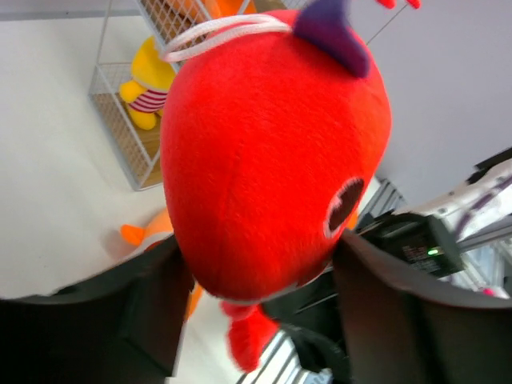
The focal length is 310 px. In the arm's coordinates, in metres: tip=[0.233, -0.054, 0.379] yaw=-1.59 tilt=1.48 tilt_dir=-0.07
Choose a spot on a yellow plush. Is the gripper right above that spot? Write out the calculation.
Yellow plush: pixel (145, 94)
Where the gripper would land: (262, 232)
Error right in the image ≈ -0.067 m
Error up in the image ≈ 0.350 m
Image right, in the arm's axes = (cos(yaw), sin(yaw)) = (cos(-1.59), sin(-1.59)) = (-0.019, -1.000)
Image up, in the arm's axes = (-sin(yaw), cos(yaw)) = (1.000, -0.019)
Move = error right × image right + error up × image up = -0.067 × (-0.019, -1.000) + 0.350 × (1.000, -0.019) = (0.351, 0.060) m
Target = tip + move = (0.233, -0.054) + (0.351, 0.060) = (0.584, 0.006) m
Distance to move = √(0.351² + 0.060²) = 0.356 m
Lined up (within 0.02 m)? 0.356 ≥ 0.02, so no
